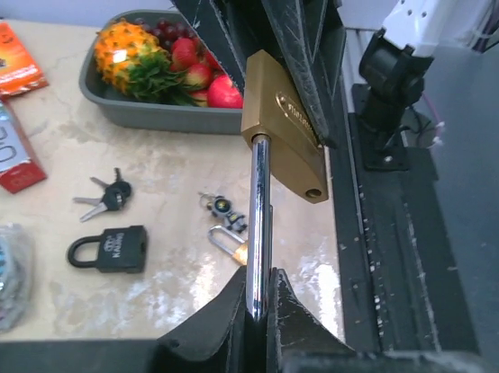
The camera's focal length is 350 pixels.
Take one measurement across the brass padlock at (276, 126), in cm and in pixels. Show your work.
Actual size ~ 6.5 cm
Opposite edges: (247, 65), (311, 201)
Apparent size = sqrt((311 - 247)**2 + (201 - 65)**2) = 150 px
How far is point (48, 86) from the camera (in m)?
0.577
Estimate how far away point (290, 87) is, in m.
0.152
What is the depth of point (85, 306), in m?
0.388
